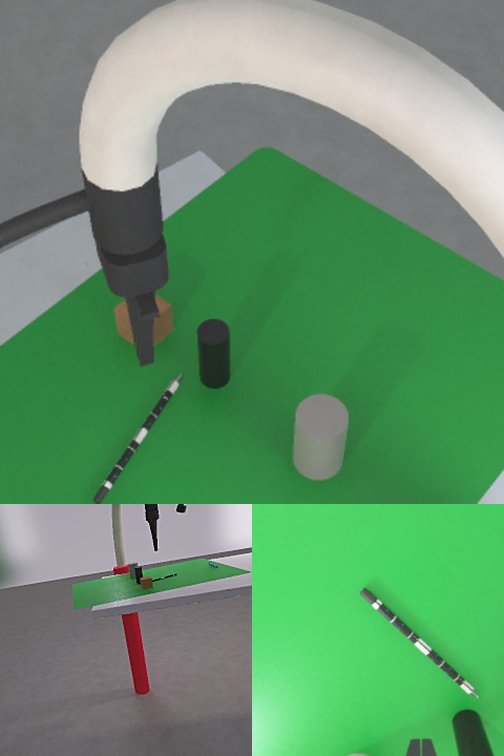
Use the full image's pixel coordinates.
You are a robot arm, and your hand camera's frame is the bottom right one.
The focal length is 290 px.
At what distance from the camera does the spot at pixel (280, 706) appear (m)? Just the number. 0.287
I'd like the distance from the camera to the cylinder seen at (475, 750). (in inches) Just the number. 8.4
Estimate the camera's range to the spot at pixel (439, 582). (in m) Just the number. 0.232
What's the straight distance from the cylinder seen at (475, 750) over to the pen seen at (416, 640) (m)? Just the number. 0.099
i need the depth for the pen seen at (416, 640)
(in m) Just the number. 0.243
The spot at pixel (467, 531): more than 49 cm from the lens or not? No
